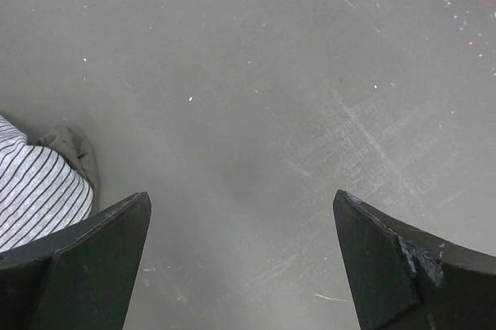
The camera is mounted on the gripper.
L/R of the striped grey cloth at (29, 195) w.r.t. gripper:
left
fingertips to the striped grey cloth along approach axis (centimeters):
5.0
